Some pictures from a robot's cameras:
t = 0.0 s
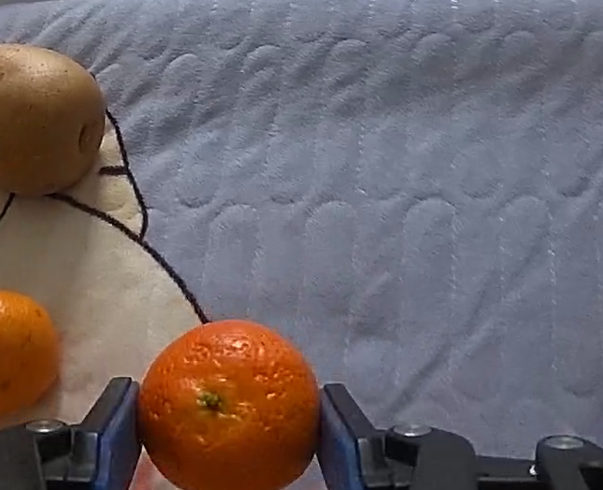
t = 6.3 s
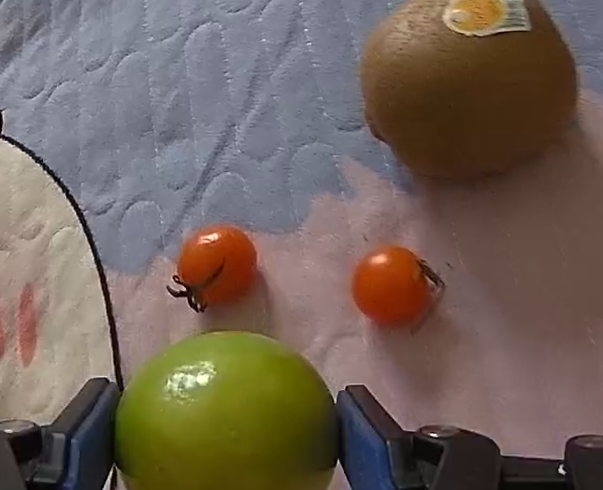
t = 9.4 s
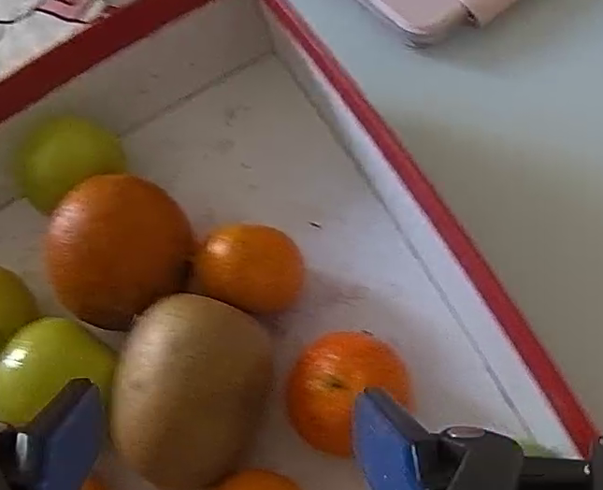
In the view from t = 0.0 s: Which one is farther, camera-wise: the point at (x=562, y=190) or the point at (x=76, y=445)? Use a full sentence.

Checking the point at (x=562, y=190) against the point at (x=76, y=445), the farther from the camera turns out to be the point at (x=562, y=190).

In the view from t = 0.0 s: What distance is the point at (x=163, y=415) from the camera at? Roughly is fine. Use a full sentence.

The distance between the camera and the point at (x=163, y=415) comes out to 0.12 m.

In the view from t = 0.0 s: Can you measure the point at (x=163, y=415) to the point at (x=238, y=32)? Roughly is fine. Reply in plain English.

Straight-line distance, the point at (x=163, y=415) to the point at (x=238, y=32): 0.18 m.

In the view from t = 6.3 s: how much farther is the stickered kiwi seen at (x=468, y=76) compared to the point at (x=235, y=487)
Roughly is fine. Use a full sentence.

The distance from the camera to the stickered kiwi seen at (x=468, y=76) minus the distance to the point at (x=235, y=487) comes out to 0.07 m.

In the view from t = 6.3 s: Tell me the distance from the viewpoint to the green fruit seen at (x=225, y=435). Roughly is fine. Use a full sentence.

Relative to the camera, the green fruit seen at (x=225, y=435) sits at a depth of 0.11 m.

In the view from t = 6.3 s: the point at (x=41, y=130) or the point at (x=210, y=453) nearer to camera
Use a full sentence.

The nearer to the camera, of the point at (x=41, y=130) and the point at (x=210, y=453), is the point at (x=210, y=453).

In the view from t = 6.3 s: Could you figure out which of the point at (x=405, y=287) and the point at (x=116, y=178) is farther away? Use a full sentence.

Of the point at (x=405, y=287) and the point at (x=116, y=178), the one farther from the camera is the point at (x=116, y=178).

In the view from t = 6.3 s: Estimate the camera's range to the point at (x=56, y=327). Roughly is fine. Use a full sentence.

The point at (x=56, y=327) lies at roughly 0.24 m from the camera.

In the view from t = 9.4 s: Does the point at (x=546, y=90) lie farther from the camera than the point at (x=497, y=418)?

yes

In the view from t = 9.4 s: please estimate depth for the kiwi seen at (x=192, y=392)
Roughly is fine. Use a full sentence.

The z-distance from the camera to the kiwi seen at (x=192, y=392) is 0.21 m.

